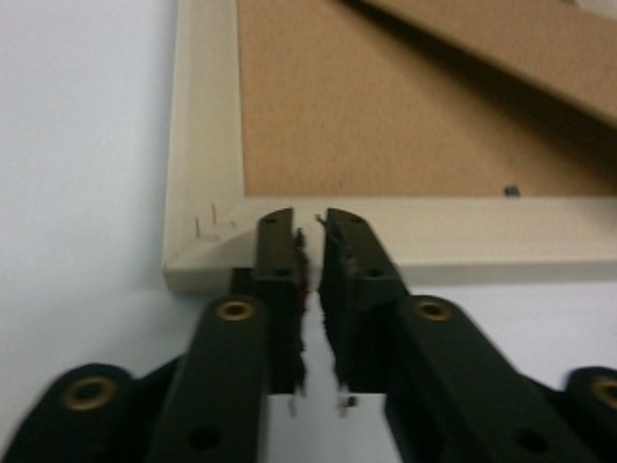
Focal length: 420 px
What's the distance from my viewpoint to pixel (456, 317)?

7.2 centimeters.

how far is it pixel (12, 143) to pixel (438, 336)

17.5 centimeters.

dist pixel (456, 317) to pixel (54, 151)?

16.1 centimeters.

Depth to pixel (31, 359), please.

12.3 centimeters.

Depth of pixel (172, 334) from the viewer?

13.4 centimeters.

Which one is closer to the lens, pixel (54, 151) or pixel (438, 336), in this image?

Pixel (438, 336).

